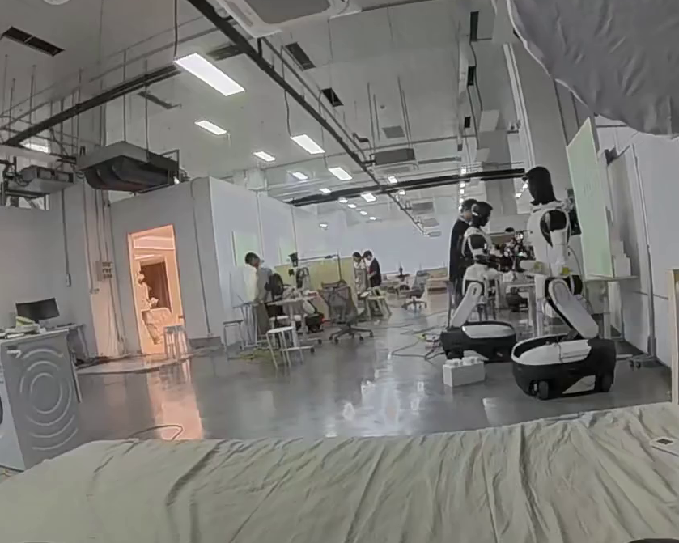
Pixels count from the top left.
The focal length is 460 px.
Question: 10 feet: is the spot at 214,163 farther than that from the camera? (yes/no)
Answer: Yes

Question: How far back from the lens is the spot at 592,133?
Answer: 12.0 feet

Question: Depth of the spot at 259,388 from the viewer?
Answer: 14.8 feet

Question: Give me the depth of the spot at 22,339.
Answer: 7.9 feet

